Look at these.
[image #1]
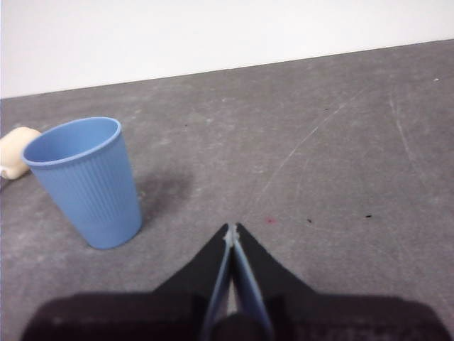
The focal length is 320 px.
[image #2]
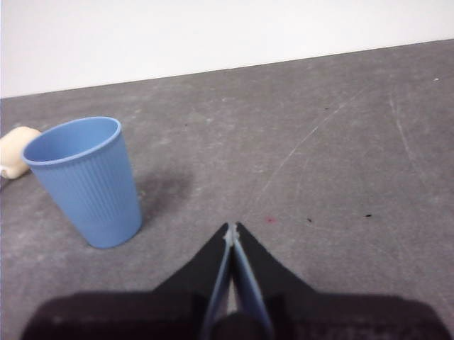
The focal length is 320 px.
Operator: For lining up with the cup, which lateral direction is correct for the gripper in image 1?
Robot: left
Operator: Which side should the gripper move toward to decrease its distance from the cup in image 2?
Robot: left
